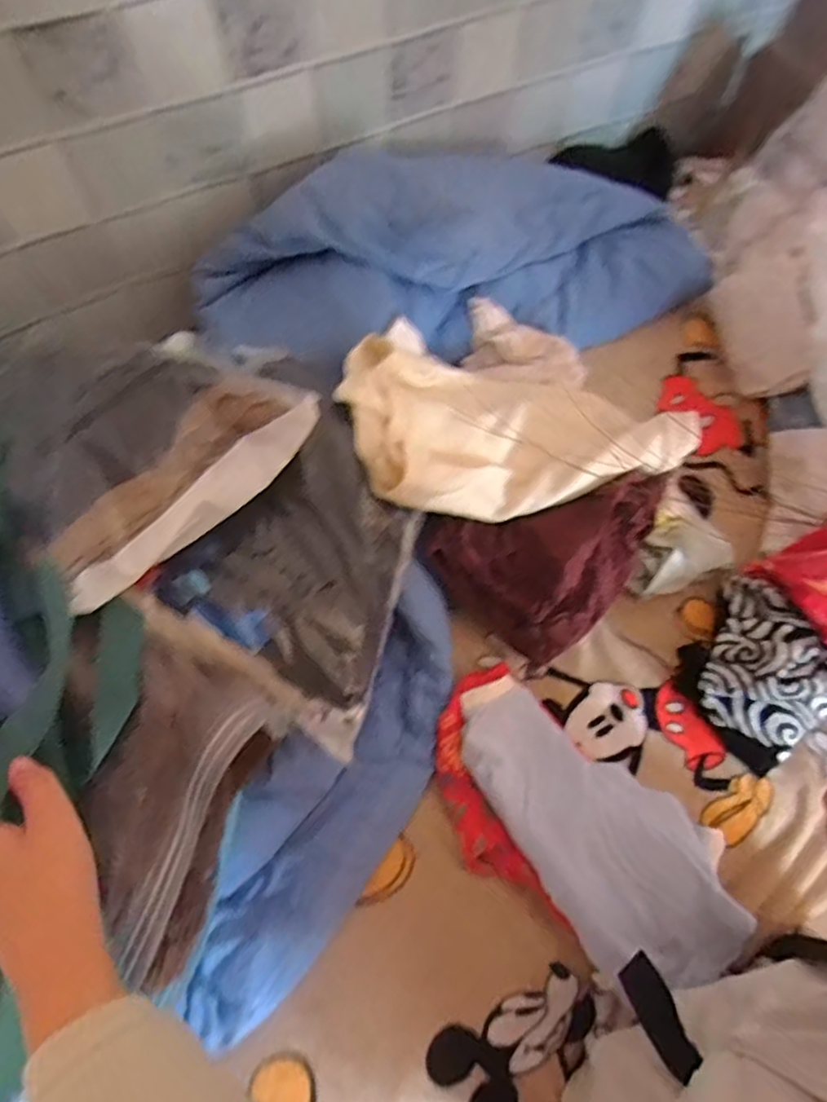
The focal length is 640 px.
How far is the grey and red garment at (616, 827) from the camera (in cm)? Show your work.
Edge pixels: (442, 716), (732, 966)
Actual span ~ 37.3 cm
Span in pixels = sqrt((732 - 442)**2 + (966 - 716)**2) = 383 px
Depth = focal length * actual span / span in pixels = 640 * 37.3 / 383 = 62.3 cm
